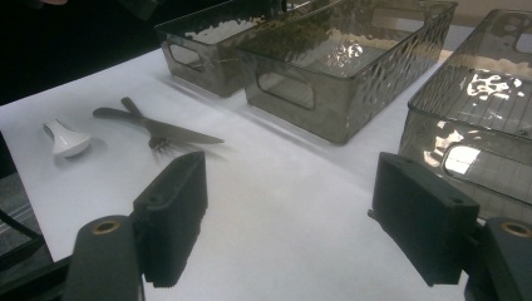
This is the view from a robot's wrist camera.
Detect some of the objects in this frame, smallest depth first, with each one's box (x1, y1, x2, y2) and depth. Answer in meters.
clear gray plastic bin: [399, 10, 532, 223], 0.169 m
metal fork: [122, 97, 169, 150], 0.317 m
white ceramic spoon: [44, 119, 92, 157], 0.318 m
metal knife: [93, 108, 223, 144], 0.325 m
clear gray plastic bin: [156, 0, 338, 97], 0.351 m
clear gray plastic bin: [237, 0, 455, 144], 0.406 m

